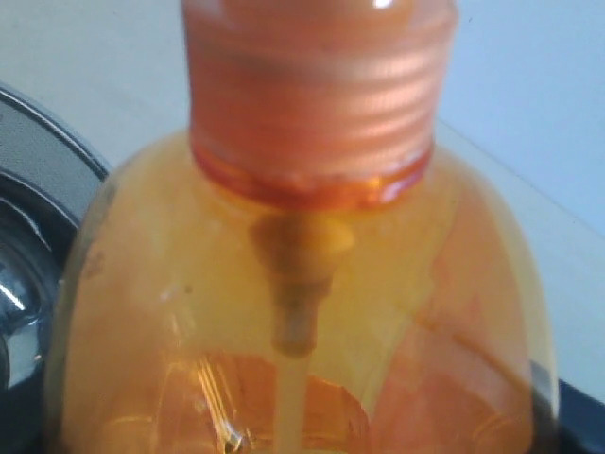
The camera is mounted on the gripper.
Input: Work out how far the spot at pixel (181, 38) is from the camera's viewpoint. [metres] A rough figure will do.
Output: 0.39 metres
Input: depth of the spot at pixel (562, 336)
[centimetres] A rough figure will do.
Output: 44 centimetres
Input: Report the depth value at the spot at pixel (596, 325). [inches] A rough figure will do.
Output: 19 inches
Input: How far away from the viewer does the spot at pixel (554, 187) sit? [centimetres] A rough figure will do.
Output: 56 centimetres
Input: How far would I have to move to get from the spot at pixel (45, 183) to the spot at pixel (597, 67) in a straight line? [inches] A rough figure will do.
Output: 19 inches
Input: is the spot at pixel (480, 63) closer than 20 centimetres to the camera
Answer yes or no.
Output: no
